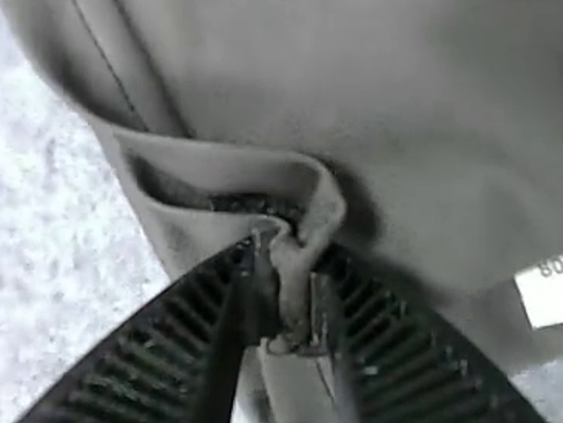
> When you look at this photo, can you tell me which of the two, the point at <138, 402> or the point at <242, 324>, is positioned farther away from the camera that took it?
the point at <242, 324>
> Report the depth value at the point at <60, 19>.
14.2 cm
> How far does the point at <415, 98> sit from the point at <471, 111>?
1.2 cm
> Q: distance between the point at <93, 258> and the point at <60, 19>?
4.9 cm
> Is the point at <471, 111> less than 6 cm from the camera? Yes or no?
no
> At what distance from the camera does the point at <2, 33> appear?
13.4 cm
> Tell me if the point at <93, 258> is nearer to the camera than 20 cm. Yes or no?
yes
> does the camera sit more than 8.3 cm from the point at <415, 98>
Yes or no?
yes
